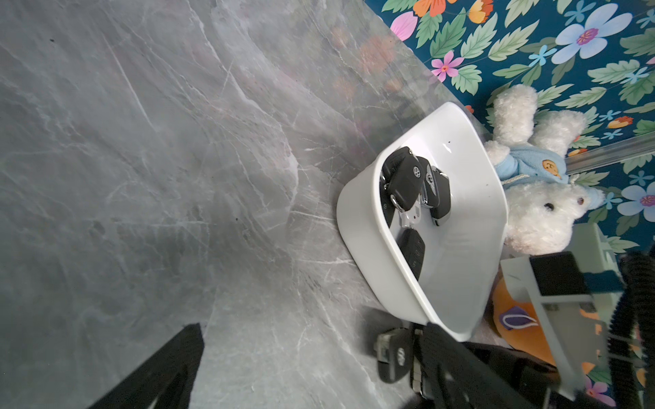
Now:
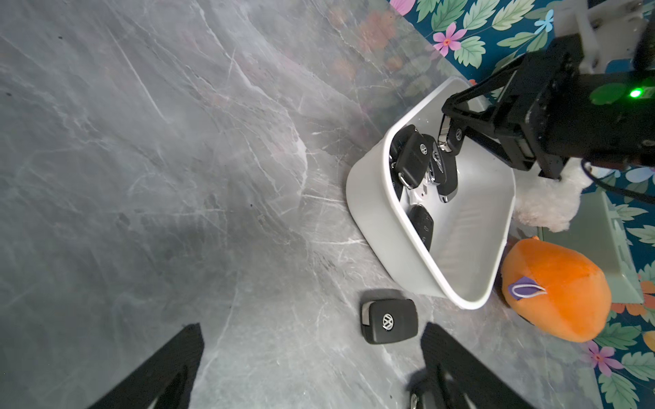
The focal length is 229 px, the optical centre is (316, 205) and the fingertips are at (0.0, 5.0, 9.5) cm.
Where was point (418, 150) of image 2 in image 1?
[411, 172]
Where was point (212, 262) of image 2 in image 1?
[190, 277]
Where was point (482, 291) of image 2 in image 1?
[470, 320]
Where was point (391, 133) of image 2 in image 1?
[383, 155]
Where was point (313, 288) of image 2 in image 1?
[295, 308]
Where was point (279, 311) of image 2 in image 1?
[258, 332]
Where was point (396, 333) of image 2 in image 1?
[381, 360]
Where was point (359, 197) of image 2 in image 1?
[348, 217]
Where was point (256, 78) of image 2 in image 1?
[251, 92]
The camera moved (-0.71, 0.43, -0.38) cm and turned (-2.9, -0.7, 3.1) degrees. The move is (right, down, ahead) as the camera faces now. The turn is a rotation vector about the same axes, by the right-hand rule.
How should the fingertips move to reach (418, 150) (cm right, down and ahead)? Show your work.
Same point in image 1: (411, 172)
Lens distortion: small
Without the rotation = (411, 172) rotated by (2.9, 0.7, -3.1) degrees = (413, 155)
Parallax in x = 413 − 418 = -5 px, too small to triangulate
Estimated depth ≈ 25.2 cm
Right of the camera ≈ 11.2 cm
Down from the camera ≈ -5.8 cm
Offset = (right, down, depth) − fingertips = (11.2, -5.8, 25.2) − (0.0, 5.0, 9.5) = (11.2, -10.8, 15.7) cm
Between the fingers? no
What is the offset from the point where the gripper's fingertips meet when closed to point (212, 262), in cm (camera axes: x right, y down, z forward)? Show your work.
Same point in image 1: (190, 277)
Lens distortion: small
Without the rotation = (190, 277) rotated by (2.9, 0.7, -3.1) degrees = (199, 270)
Parallax in x = 199 − 212 = -13 px
Pixels from centre = 199 − 316 = -117 px
Depth = (focal length × move right − pixels from centre × move ahead) / parallax = (229 × (-0.71) − (-117) × (-0.38)) / (-13) = (-162.59 − 44.46) / (-13) = -207.05 / (-13) = 15.9 cm
Right of the camera ≈ -7.3 cm
Down from the camera ≈ 3.7 cm
Offset = (right, down, depth) − fingertips = (-7.3, 3.7, 15.9) − (0.0, 5.0, 9.5) = (-7.3, -1.3, 6.4) cm
Between the fingers? no
